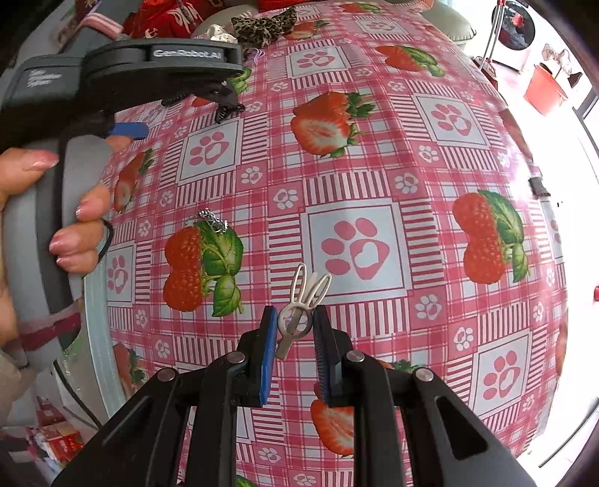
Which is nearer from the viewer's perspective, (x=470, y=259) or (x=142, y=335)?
(x=470, y=259)

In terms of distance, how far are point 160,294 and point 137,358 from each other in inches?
3.25

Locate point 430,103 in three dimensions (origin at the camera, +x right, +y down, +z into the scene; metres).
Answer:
(0.143, -0.160, 0.170)

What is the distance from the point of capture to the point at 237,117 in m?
0.21

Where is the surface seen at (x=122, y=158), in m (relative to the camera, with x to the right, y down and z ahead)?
(-0.261, -0.149, 0.257)

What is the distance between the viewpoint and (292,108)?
0.20m

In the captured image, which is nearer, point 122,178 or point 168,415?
point 168,415

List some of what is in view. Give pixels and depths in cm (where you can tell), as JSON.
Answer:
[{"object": "beige rabbit-shaped hair clip", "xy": [304, 299], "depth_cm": 12.4}, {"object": "black clip", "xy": [228, 108]}]

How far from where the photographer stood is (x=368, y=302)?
0.498 feet

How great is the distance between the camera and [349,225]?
0.16m

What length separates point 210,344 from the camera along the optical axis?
171mm

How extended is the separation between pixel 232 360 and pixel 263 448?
0.15 meters

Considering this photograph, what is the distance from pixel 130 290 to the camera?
20.2cm

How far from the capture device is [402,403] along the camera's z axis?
6.2 cm

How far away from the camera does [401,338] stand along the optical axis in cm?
14.2

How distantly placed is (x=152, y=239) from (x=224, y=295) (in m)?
0.11

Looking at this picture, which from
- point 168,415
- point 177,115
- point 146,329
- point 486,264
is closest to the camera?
point 168,415

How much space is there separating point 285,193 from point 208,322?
0.403ft
